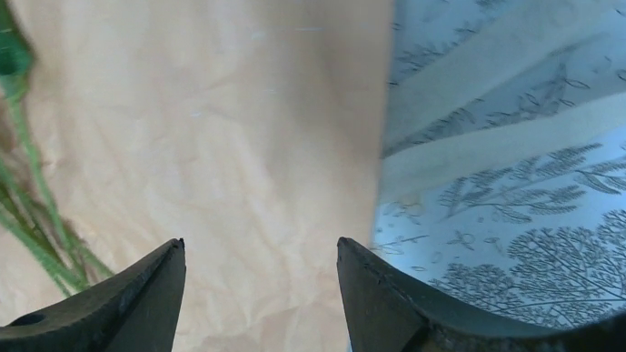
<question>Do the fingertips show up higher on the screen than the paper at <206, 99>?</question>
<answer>no</answer>
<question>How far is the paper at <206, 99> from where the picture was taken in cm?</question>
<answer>21.1 cm</answer>
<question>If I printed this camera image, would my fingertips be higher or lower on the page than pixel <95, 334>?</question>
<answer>higher</answer>
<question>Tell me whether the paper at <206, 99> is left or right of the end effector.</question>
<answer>left</answer>
